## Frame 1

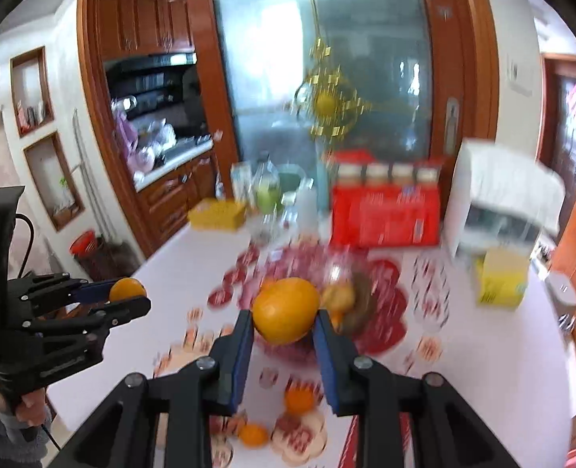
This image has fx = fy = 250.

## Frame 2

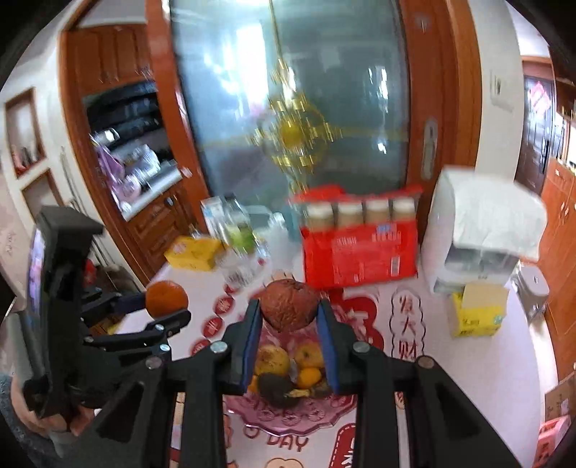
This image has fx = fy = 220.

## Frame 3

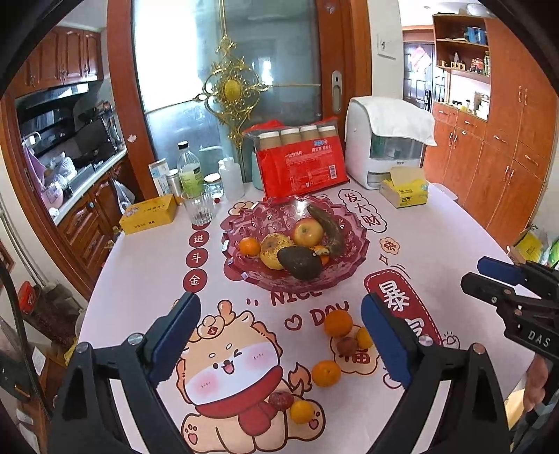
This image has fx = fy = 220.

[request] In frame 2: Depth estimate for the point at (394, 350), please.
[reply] Close to 37.9 cm.
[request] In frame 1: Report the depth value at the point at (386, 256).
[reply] It's about 55.7 cm away.
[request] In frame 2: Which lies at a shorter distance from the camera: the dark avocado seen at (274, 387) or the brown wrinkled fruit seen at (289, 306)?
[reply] The brown wrinkled fruit, I think.
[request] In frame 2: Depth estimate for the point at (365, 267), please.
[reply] Its depth is about 48.1 cm.
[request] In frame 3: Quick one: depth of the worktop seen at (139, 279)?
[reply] 42.1 cm or so.
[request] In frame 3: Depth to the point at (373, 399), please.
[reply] Roughly 22.0 cm.
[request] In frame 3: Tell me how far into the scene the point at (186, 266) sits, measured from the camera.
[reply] It's roughly 44.6 cm from the lens.
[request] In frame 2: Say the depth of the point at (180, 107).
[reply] Roughly 49.1 cm from the viewpoint.
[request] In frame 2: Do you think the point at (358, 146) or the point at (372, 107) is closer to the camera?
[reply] The nearer one is the point at (372, 107).
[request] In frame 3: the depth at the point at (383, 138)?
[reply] Approximately 53.1 cm.
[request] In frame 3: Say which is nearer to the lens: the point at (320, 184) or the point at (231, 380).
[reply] The point at (231, 380), I think.
